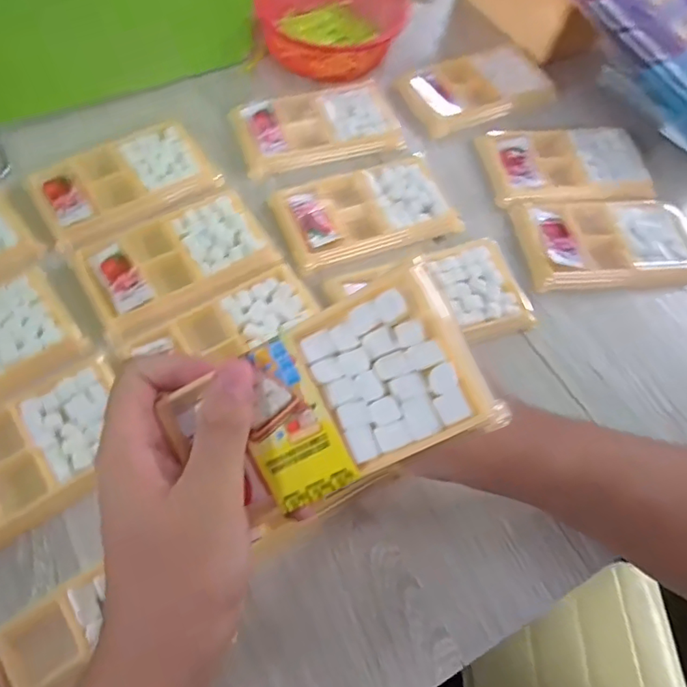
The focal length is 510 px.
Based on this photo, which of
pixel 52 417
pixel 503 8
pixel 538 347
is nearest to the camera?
pixel 52 417

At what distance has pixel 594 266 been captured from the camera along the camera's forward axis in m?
0.406

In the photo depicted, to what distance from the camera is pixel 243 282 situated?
1.186 ft

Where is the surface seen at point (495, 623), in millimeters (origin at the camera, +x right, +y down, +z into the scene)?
(84, 156, 287)

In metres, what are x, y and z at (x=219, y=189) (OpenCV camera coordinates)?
(-0.099, -0.121, 0.403)

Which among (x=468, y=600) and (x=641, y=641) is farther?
(x=641, y=641)

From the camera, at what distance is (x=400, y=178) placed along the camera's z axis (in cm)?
41.9

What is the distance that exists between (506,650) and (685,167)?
432mm

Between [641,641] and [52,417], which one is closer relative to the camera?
[52,417]

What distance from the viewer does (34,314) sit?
0.331 meters

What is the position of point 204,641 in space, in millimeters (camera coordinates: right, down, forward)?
(-52, 111, 184)

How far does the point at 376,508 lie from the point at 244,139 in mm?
313

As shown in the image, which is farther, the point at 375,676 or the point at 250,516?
the point at 375,676

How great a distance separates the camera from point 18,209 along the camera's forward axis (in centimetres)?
37.2

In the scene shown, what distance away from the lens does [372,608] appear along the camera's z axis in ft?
0.929

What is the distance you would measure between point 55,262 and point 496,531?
345 mm

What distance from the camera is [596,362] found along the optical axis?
0.373m

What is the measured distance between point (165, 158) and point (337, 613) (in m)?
0.353

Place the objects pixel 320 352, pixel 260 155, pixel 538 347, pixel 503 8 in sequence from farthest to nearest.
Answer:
pixel 503 8
pixel 260 155
pixel 538 347
pixel 320 352

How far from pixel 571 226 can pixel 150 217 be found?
0.323m

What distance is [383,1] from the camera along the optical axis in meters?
0.509

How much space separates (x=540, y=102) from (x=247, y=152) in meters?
0.274

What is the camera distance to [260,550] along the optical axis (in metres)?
0.287
